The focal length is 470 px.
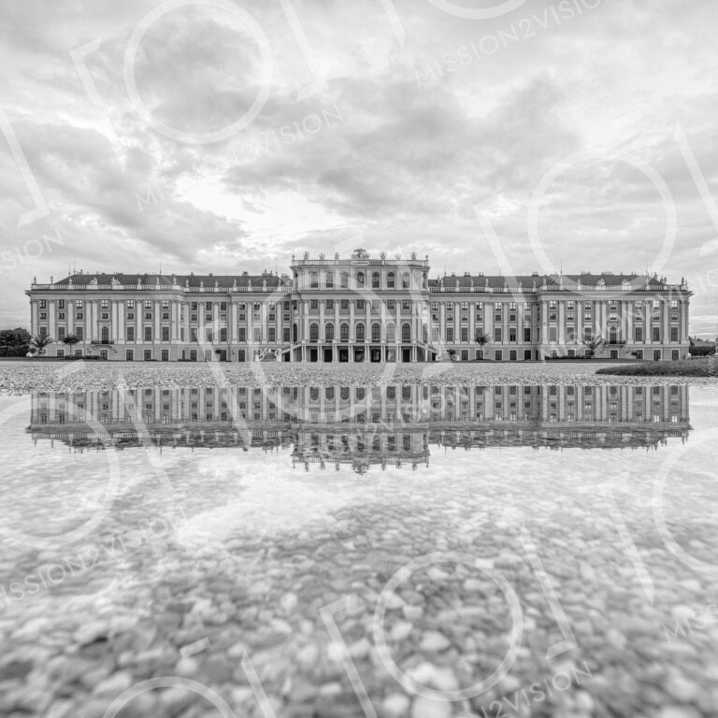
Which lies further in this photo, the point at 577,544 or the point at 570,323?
the point at 570,323

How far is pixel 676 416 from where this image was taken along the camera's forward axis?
941 centimetres

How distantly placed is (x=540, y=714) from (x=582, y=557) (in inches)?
55.3

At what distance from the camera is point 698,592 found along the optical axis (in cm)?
262

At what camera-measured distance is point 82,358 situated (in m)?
68.2

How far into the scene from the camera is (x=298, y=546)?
10.5ft

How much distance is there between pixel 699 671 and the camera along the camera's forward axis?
2.02m

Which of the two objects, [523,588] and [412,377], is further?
[412,377]

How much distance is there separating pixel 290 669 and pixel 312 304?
71826 mm

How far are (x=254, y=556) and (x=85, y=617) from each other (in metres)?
0.98

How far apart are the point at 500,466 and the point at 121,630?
407 centimetres

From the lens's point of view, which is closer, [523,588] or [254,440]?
[523,588]

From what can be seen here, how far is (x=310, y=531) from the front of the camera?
137 inches

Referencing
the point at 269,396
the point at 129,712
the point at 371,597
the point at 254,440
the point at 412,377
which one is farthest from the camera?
the point at 412,377

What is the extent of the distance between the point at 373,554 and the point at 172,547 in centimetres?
137

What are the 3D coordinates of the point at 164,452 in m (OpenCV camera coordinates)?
(-2.48, 1.20, 6.05)

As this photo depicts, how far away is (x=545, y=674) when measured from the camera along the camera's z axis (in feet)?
6.69

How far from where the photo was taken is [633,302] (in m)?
76.8

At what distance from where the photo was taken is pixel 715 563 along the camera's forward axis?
2967 mm

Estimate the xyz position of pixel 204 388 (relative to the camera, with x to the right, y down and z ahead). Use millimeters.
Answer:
(-5049, 961, 15492)

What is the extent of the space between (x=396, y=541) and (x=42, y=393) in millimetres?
14302

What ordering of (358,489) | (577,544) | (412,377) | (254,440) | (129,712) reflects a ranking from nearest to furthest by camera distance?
(129,712), (577,544), (358,489), (254,440), (412,377)

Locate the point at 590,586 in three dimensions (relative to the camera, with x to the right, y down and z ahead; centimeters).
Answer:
(131, 129, 269)
